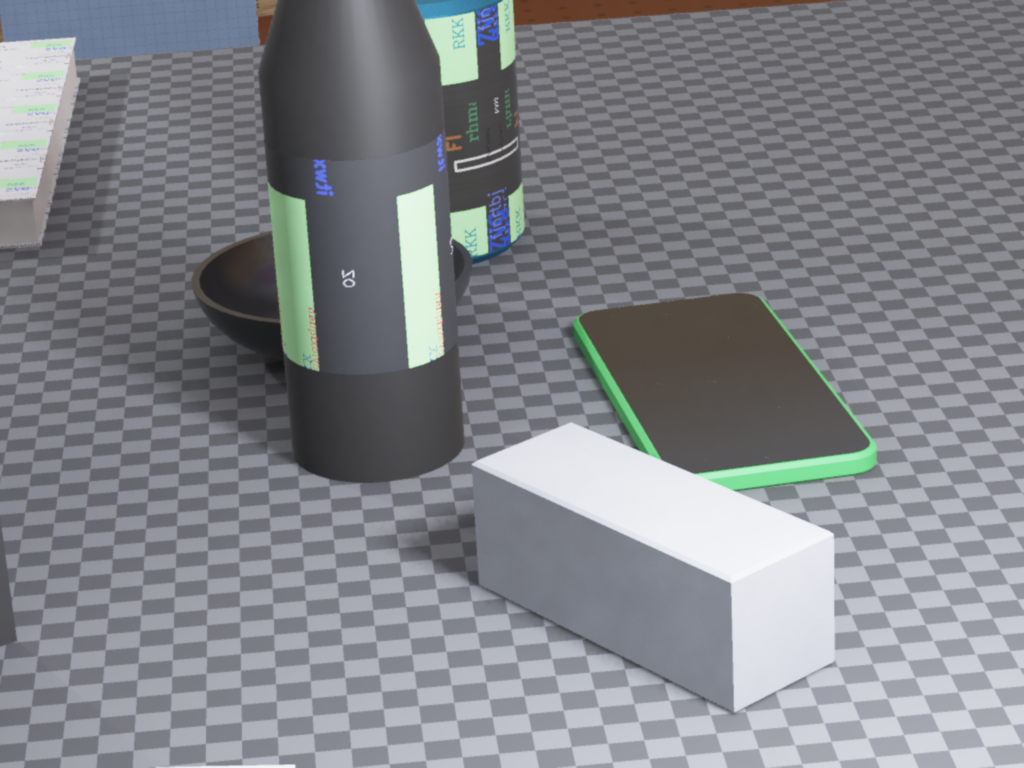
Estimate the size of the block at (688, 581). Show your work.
True size ≈ 12.2 cm
Edge pixels: (473, 491), (833, 643)
Apparent size = √((833 - 473)² + (643 - 491)²) = 391 px
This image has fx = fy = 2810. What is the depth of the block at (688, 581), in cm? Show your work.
Depth = focal length · true size / apparent size = 2810 · 12.2 / 391 = 87.7 cm
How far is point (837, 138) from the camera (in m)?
1.25
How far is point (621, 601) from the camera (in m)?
0.82
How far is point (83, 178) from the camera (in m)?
1.26
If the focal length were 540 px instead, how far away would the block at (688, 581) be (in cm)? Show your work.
Depth = focal length · true size / apparent size = 540 · 12.2 / 391 = 16.8 cm
